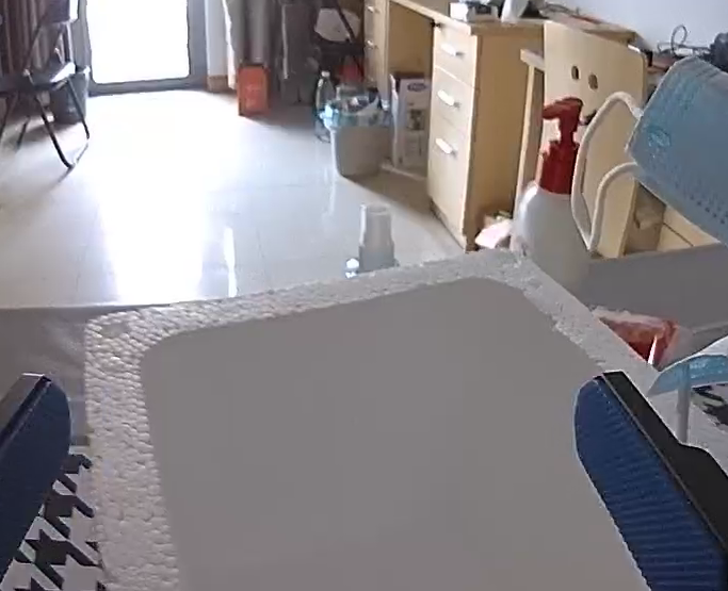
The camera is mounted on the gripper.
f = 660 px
Between pixel [97, 12] and pixel [267, 353], the one lying at greater depth is pixel [97, 12].
The depth of pixel [224, 94] is 3.6 metres.
The camera is separated from pixel [66, 44] by 3.1 metres.
